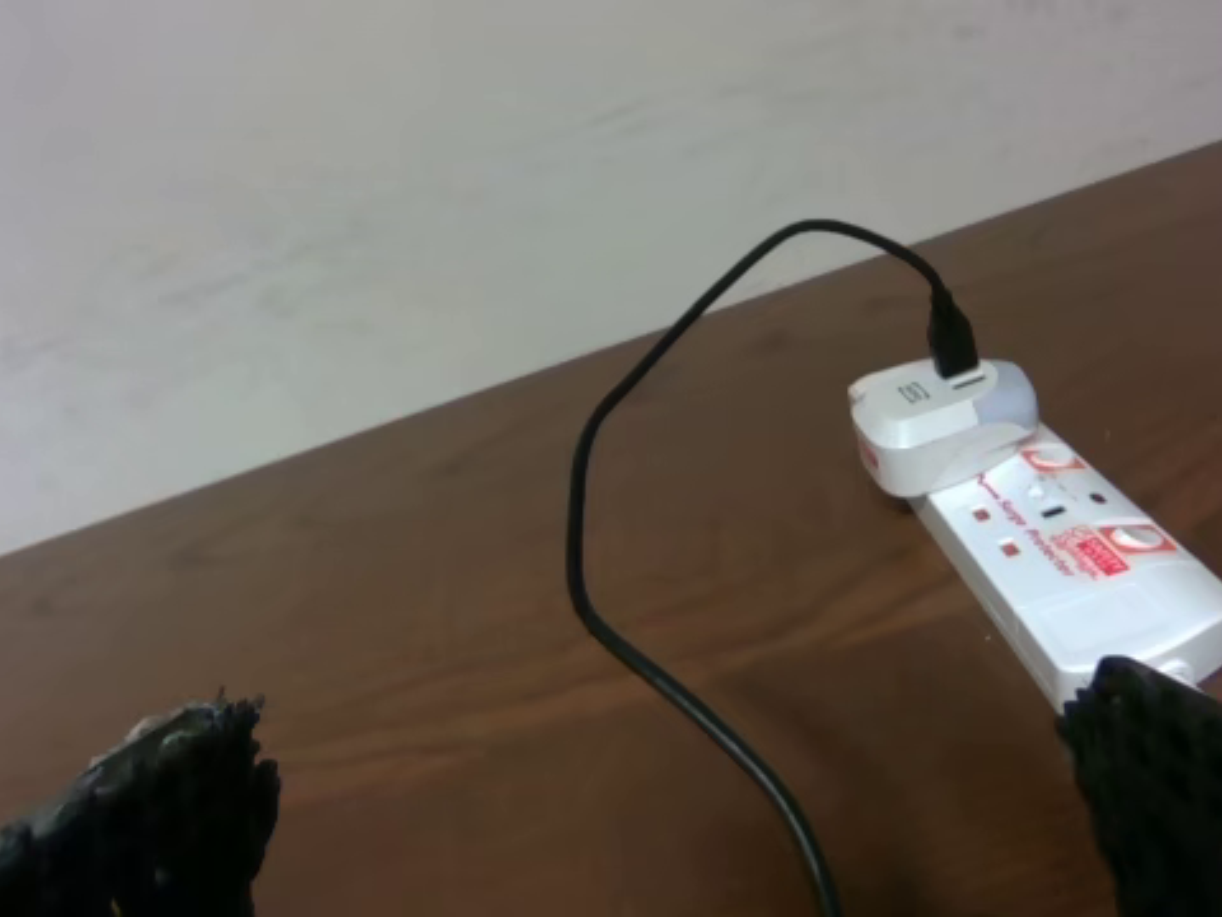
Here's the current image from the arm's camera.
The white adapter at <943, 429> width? ~7.0 centimetres
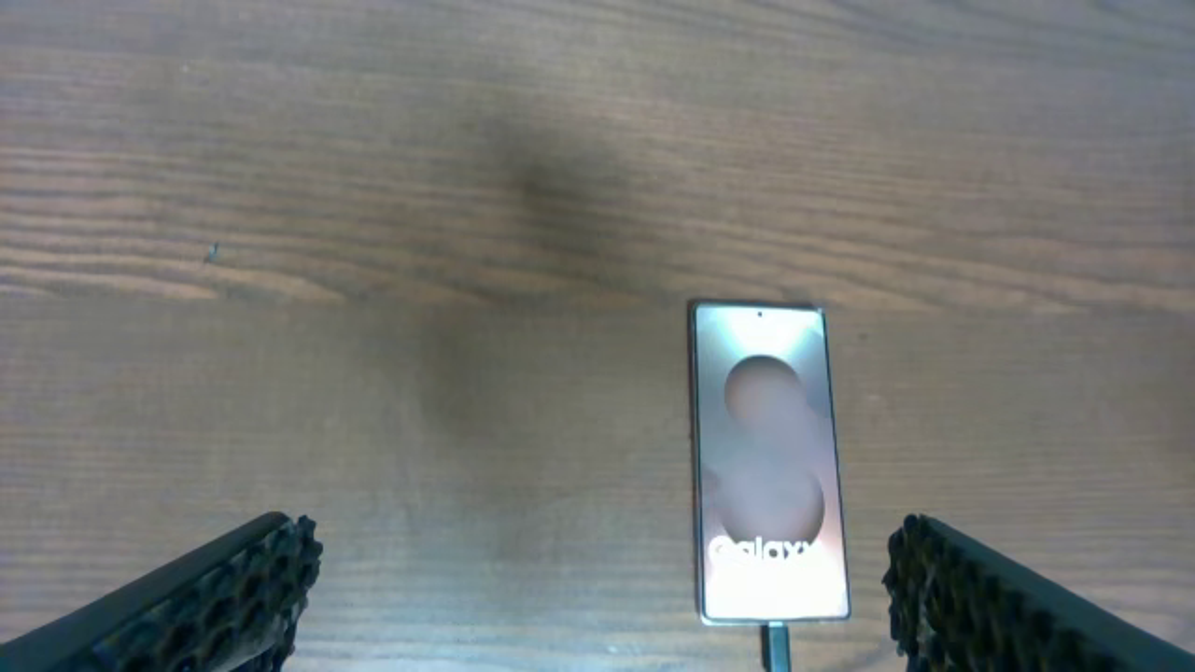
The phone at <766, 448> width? ~7.6 centimetres
